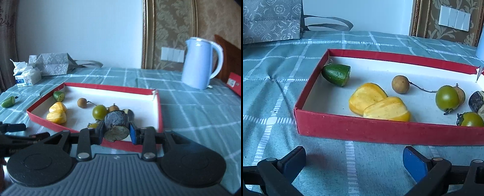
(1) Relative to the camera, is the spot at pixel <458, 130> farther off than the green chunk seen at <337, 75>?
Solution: no
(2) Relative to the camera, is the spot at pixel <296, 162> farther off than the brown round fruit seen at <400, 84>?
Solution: no
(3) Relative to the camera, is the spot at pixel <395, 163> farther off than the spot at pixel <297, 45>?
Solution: no
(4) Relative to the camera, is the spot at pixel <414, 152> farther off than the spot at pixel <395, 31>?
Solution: no
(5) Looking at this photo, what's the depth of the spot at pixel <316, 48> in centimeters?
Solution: ~42.5 centimetres
